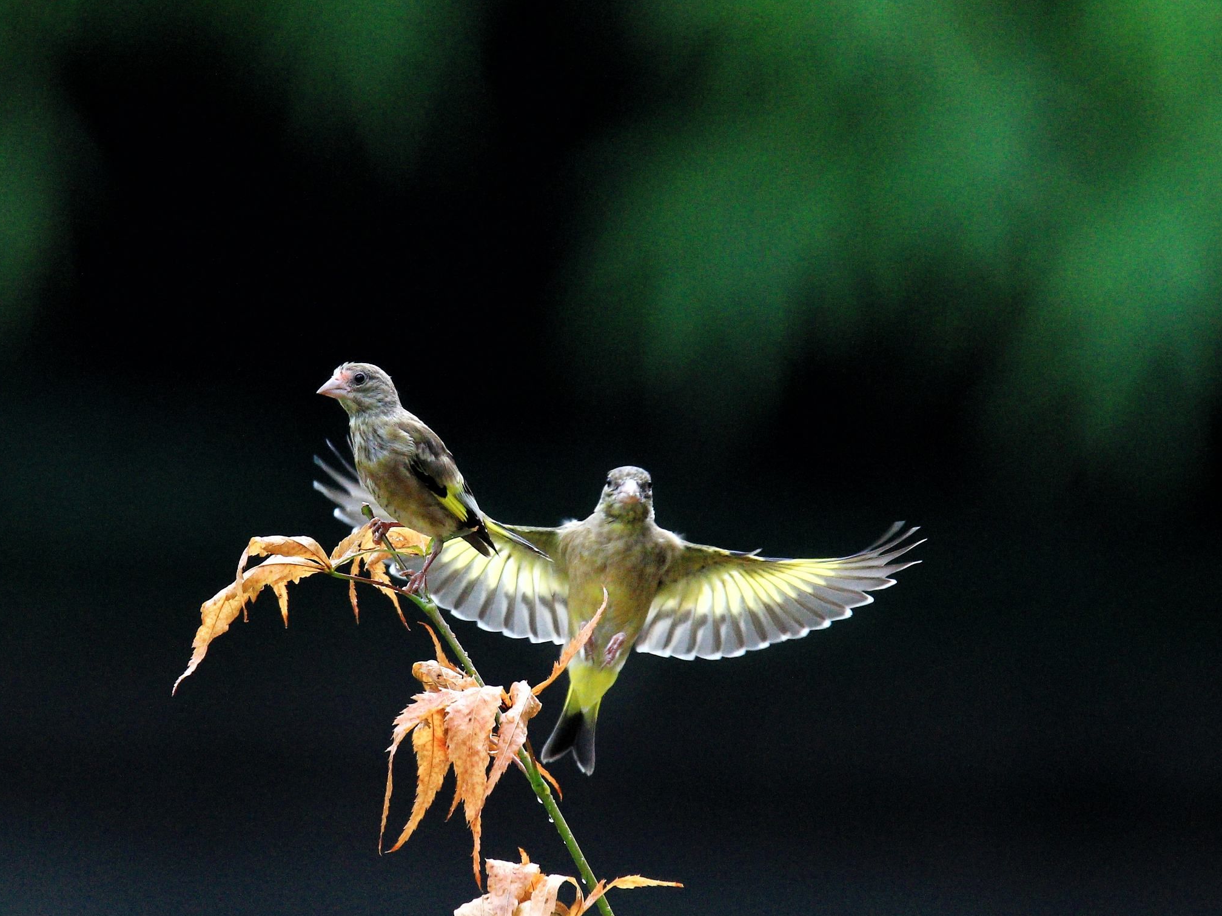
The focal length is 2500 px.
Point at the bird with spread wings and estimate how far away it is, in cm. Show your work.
Position in the image: (635, 588)
Endpoints: (336, 513), (891, 583)
Apparent span = sqrt((891 - 336)^2 + (583 - 513)^2) = 559 px
Physical span: about 22.0 cm
Depth = focal length * physical span / apparent span = 2500 * 22.0 / 559 = 98.4 cm
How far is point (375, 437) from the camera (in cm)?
82.2
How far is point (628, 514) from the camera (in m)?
0.916
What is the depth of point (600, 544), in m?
0.924
